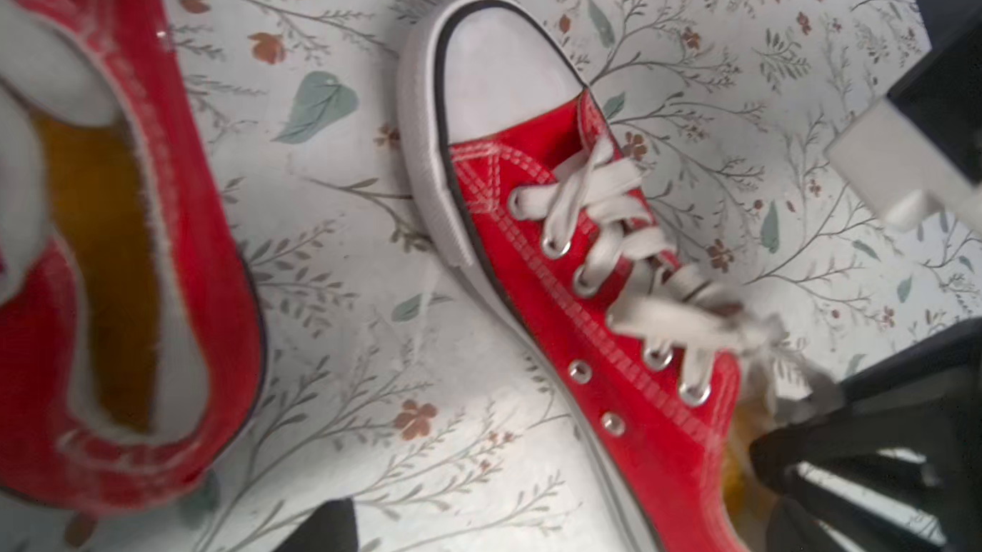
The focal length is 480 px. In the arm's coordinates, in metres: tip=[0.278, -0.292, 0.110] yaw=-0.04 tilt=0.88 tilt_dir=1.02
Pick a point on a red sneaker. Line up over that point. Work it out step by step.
Red sneaker: pixel (63, 300)
Where the gripper would land: (423, 466)
Offset right in the image ~ -0.094 m
Offset up in the image ~ 0.042 m
Image right, in the arm's axes = (cos(yaw), sin(yaw)) = (cos(-0.04), sin(-0.04)) = (0.999, -0.040)
Image up, in the arm's axes = (-sin(yaw), cos(yaw)) = (0.040, 0.999)
Move = offset right * image right + offset up * image up = -0.094 * (0.999, -0.040) + 0.042 * (0.040, 0.999) = (-0.092, 0.046) m
New position = tip + move = (0.278, -0.292) + (-0.092, 0.046) = (0.186, -0.246) m
Length of the move = sqrt((-0.092)**2 + 0.046**2) = 0.103 m
Lined up before the move (within 0.02 m)? 0.103 >= 0.02, so no
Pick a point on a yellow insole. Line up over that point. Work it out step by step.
Yellow insole: pixel (91, 161)
Where the gripper would land: (423, 466)
Offset right in the image ~ -0.093 m
Offset up in the image ~ 0.071 m
Image right, in the arm's axes = (cos(yaw), sin(yaw)) = (cos(-0.04), sin(-0.04)) = (0.999, -0.040)
Image up, in the arm's axes = (-sin(yaw), cos(yaw)) = (0.040, 0.999)
Move = offset right * image right + offset up * image up = -0.093 * (0.999, -0.040) + 0.071 * (0.040, 0.999) = (-0.090, 0.075) m
New position = tip + move = (0.278, -0.292) + (-0.090, 0.075) = (0.188, -0.217) m
Length of the move = sqrt((-0.090)**2 + 0.075**2) = 0.117 m
Lined up before the move (within 0.02 m)? 0.117 >= 0.02, so no
